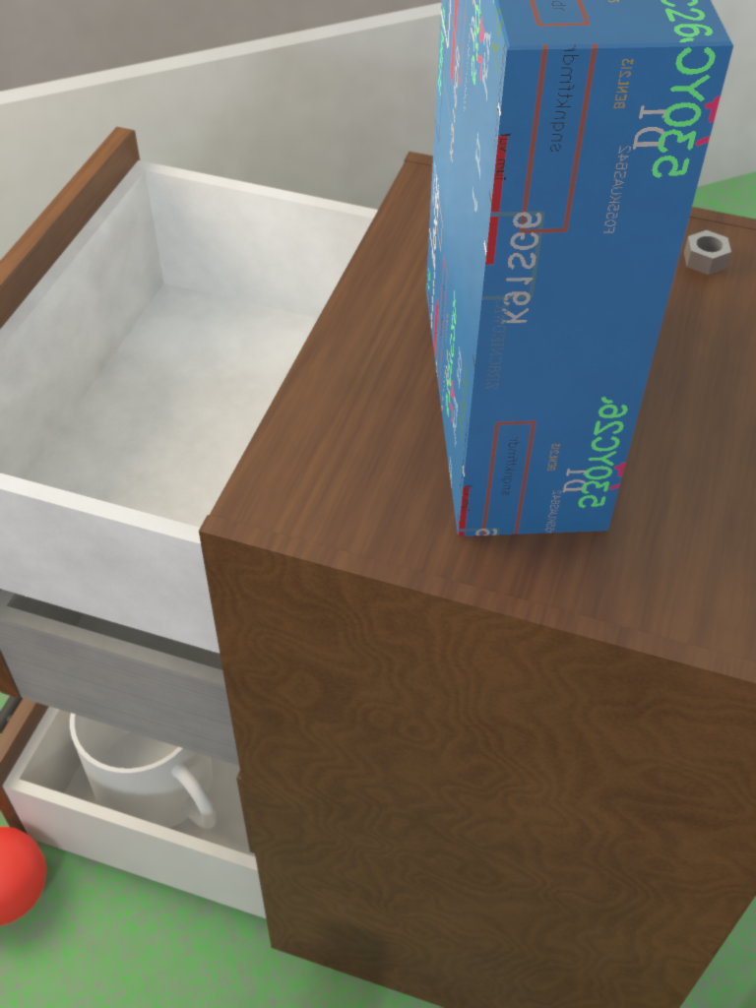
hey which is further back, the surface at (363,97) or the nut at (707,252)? The surface at (363,97).
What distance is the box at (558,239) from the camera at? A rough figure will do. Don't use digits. Three hundred forty-six millimetres.
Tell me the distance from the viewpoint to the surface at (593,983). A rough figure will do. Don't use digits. Six hundred seventy-two millimetres.
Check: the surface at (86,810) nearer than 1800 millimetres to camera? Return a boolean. True
